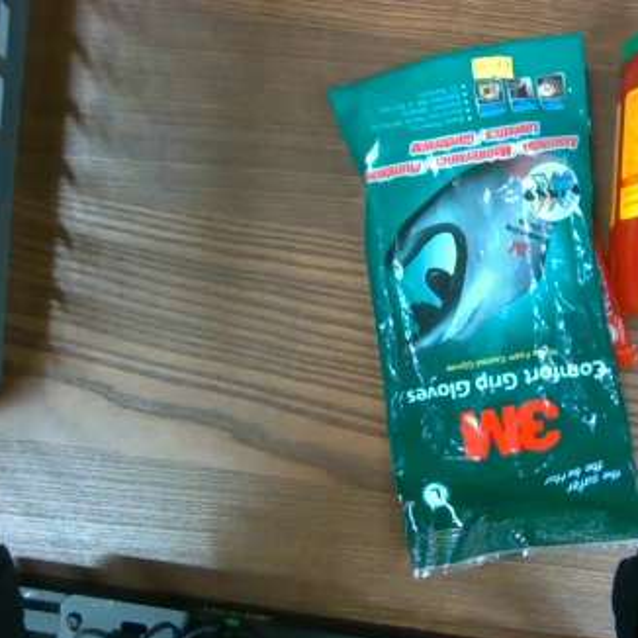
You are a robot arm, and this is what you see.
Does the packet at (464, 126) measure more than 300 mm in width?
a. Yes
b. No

b.

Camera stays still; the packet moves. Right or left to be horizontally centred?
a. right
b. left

b.

